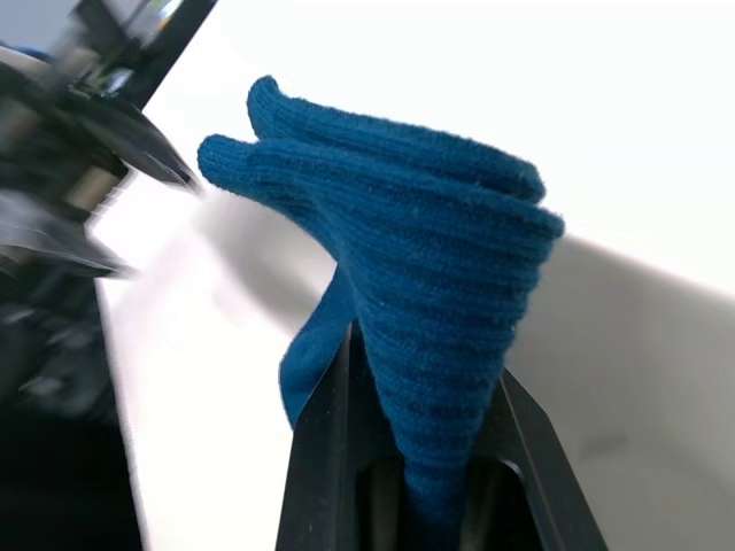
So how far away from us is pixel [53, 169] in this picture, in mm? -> 178 mm
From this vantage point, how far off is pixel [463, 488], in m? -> 0.060 m
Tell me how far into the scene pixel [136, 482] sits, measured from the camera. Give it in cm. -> 23.3 cm
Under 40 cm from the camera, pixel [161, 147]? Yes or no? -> yes
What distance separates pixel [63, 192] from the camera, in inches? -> 7.2 in
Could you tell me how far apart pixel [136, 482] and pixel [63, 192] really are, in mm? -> 151 mm
